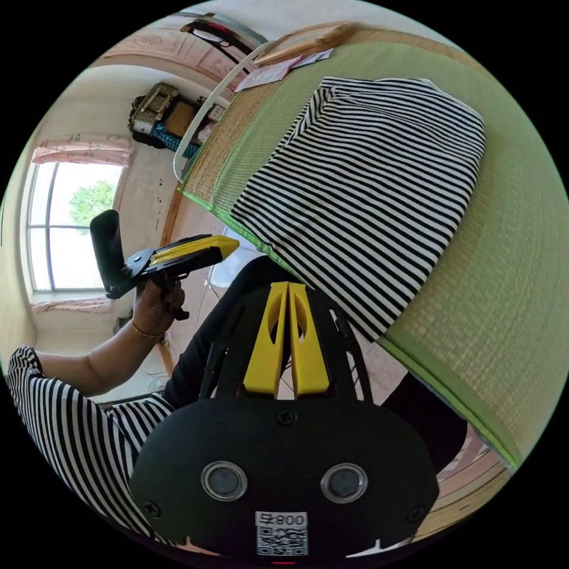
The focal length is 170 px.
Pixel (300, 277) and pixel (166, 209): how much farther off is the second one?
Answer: Something like 207.6 cm.
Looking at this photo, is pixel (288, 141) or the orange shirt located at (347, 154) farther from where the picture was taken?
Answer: I can't answer that: there isn't an orange shirt in the photo.
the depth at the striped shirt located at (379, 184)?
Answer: 18.7 cm from the camera.
